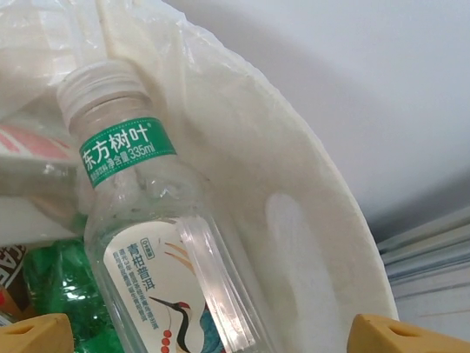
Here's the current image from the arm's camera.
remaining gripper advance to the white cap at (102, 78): 9.3 centimetres
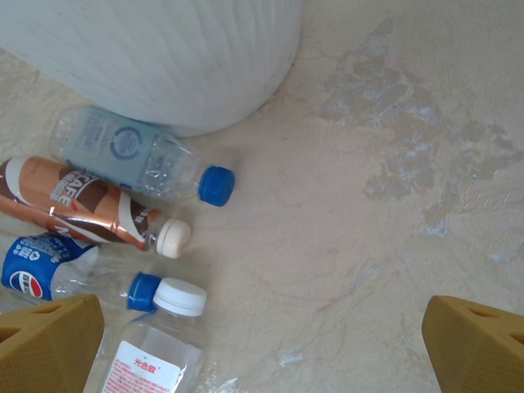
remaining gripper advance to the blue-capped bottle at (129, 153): 17.5 centimetres
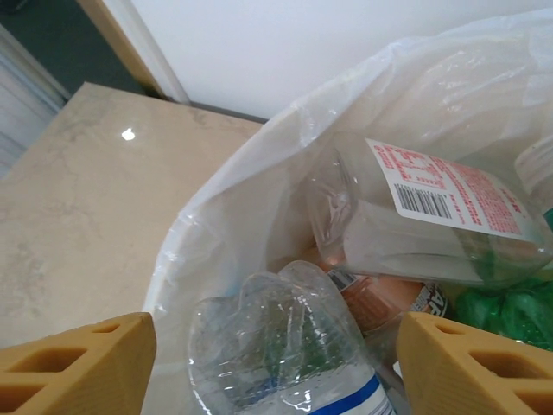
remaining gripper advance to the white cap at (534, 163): 9.8 centimetres
